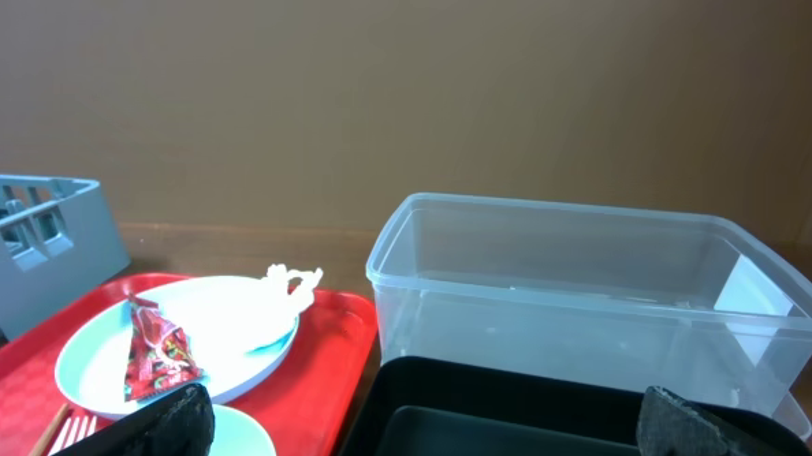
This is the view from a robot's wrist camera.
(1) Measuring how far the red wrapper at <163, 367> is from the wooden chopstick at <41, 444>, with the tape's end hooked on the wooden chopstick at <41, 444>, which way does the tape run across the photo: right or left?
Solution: Right.
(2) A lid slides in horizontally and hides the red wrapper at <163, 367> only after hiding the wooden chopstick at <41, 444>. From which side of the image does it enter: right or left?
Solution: Left.
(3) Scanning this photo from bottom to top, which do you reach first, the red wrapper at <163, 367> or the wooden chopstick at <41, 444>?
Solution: The wooden chopstick.
